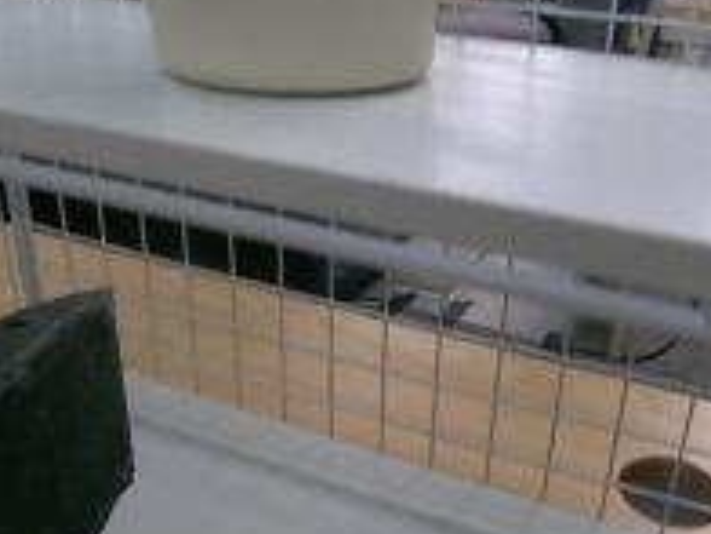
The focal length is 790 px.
For this image, determine the depth of the surface at (379, 12). Give it in centimeters. Number only.
=> 17.5
Could you estimate how far the surface at (165, 125) is from the camera, in centimeters? Number only.
=> 15.7
Between the surface at (19, 139) and the surface at (237, 495), what's closest to the camera?
=> surface at (19, 139)
What's the distance between the surface at (237, 495) and the surface at (165, 125), in centimeters? Number only.
=> 21.6
Between the surface at (389, 452) and the surface at (379, 12), what's the distance, in centimeters? Number only.
=> 26.1
Find the distance between the surface at (455, 172) and the camera. Give it in centimeters. Number only.
=> 13.4
